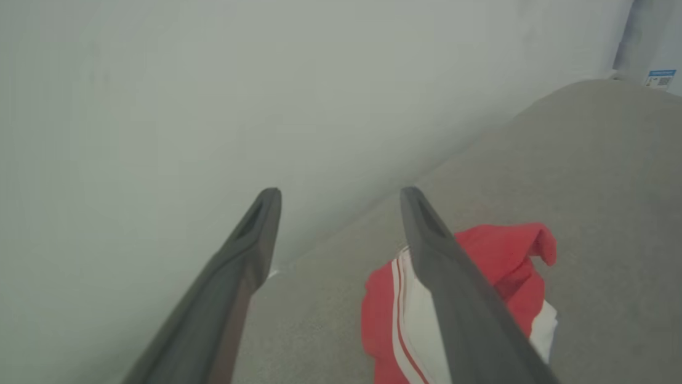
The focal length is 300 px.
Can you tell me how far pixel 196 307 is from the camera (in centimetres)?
6.4

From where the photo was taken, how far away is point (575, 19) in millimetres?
620

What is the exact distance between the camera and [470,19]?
0.50 meters

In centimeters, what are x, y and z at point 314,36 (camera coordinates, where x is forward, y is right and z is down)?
(41.0, -3.7, -21.7)

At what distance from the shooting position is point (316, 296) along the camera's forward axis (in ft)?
1.15

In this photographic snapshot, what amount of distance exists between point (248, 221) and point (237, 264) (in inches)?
0.70

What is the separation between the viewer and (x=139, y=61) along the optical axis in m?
0.34

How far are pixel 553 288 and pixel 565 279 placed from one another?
1.6cm

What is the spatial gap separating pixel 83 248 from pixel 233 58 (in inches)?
13.53

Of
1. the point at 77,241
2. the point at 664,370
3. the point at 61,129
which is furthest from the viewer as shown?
the point at 77,241

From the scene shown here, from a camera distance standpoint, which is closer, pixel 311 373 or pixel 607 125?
pixel 311 373

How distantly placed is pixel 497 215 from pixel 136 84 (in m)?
0.46

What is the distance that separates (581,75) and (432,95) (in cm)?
51.1

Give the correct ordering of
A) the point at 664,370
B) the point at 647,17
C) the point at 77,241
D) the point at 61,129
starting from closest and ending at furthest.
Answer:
the point at 664,370, the point at 61,129, the point at 77,241, the point at 647,17

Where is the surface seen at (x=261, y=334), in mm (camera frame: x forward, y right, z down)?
(334, -85, 152)

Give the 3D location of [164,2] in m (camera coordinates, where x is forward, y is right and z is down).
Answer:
(0.324, -0.197, -0.210)

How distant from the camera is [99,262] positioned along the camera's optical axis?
455mm

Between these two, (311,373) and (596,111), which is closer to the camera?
(311,373)

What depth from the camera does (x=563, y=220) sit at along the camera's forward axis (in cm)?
33.4

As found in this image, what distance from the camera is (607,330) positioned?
24.7 centimetres

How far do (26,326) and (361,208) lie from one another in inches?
22.51

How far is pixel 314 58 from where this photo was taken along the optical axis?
1.398 ft

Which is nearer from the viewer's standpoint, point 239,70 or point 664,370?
point 664,370
